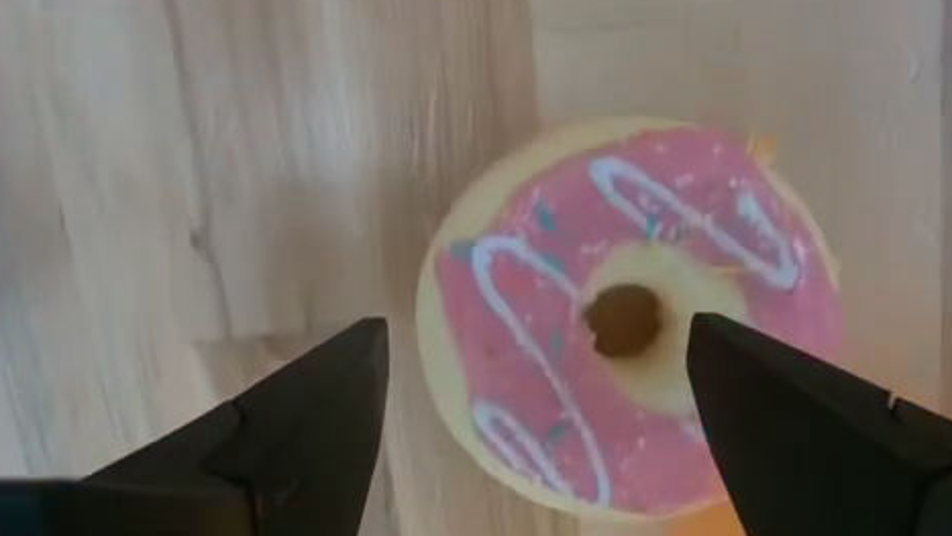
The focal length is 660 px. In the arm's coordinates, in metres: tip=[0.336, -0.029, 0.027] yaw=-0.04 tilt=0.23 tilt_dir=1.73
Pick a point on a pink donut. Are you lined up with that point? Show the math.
Pink donut: at (632, 314)
Where the gripper would land: (547, 333)
Offset right in the image ~ 0.017 m
Offset up in the image ~ 0.001 m
Image right, in the arm's axes = (cos(yaw), sin(yaw)) = (cos(-0.04), sin(-0.04)) = (0.999, -0.040)
Image up, in the arm's axes = (-sin(yaw), cos(yaw)) = (0.040, 0.999)
Move = offset right * image right + offset up * image up = 0.017 * (0.999, -0.040) + 0.001 * (0.040, 0.999) = (0.017, 0.000) m
New position = tip + move = (0.336, -0.029) + (0.017, 0.000) = (0.353, -0.029) m
Distance to move = sqrt(0.017**2 + 0.000**2) = 0.017 m
Lined up (within 0.02 m)? 0.017 < 0.02, so yes
